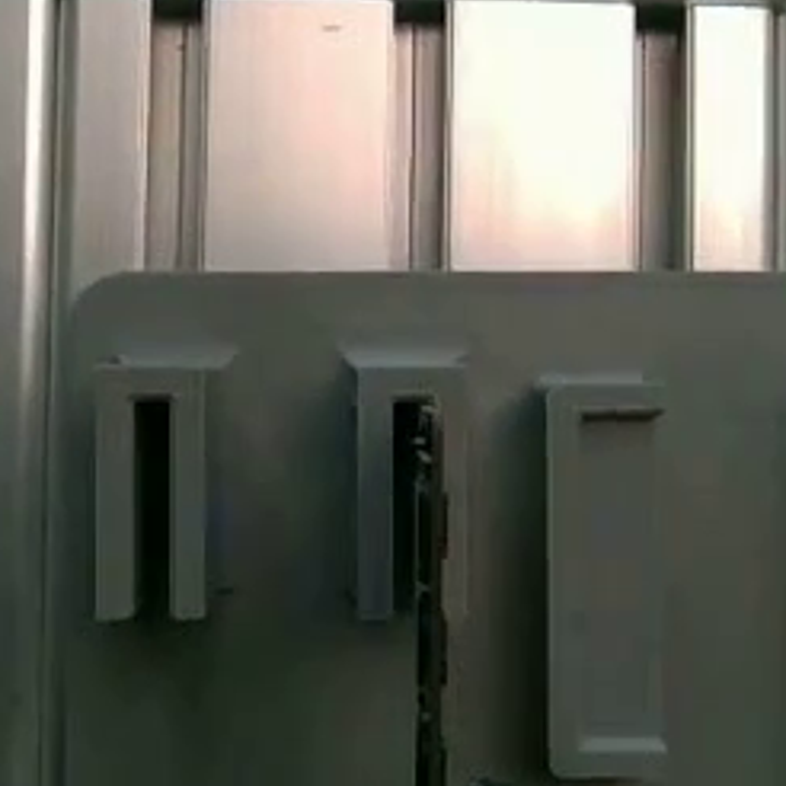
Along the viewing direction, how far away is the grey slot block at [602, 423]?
roughly 19.1 centimeters

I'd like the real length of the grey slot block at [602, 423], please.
roughly 5.9 centimeters

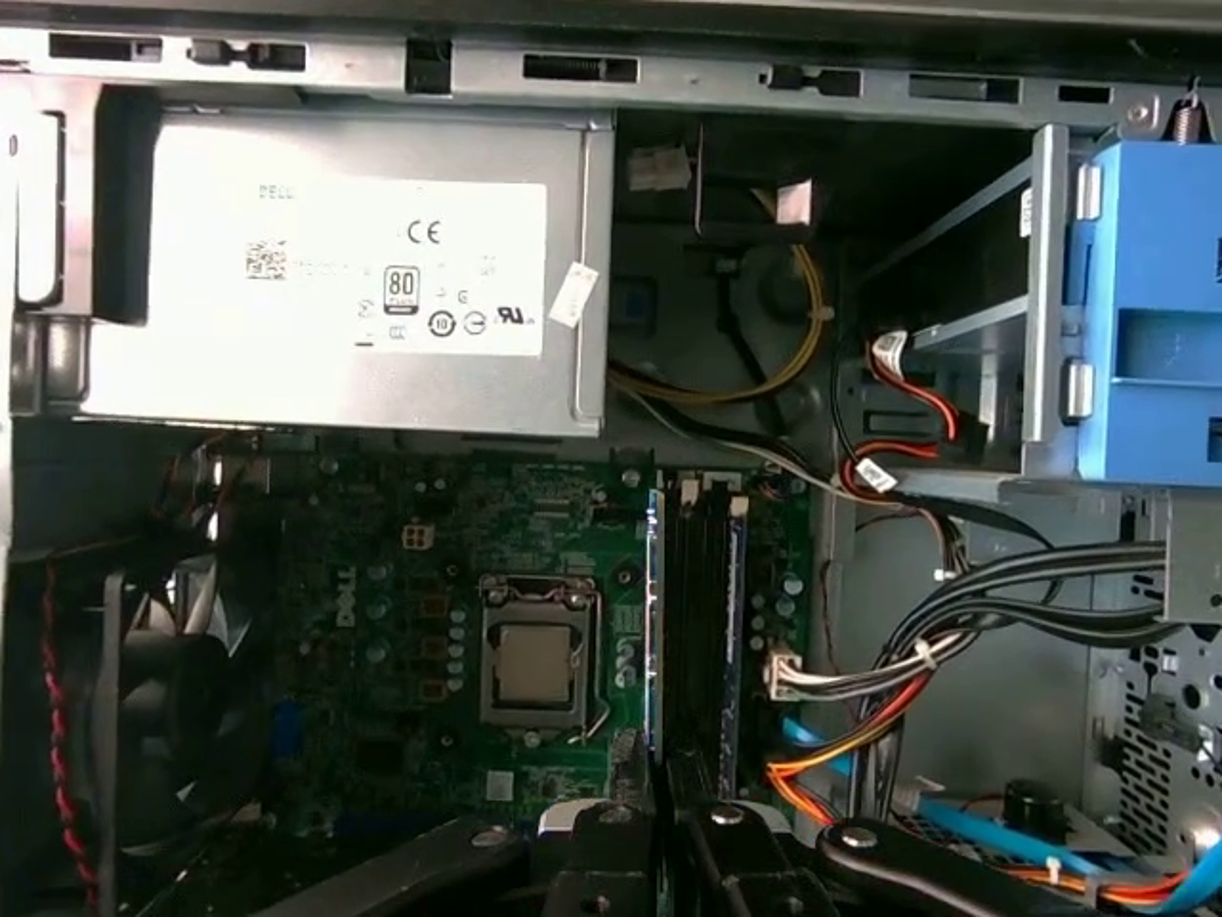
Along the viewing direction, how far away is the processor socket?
roughly 32.7 centimeters

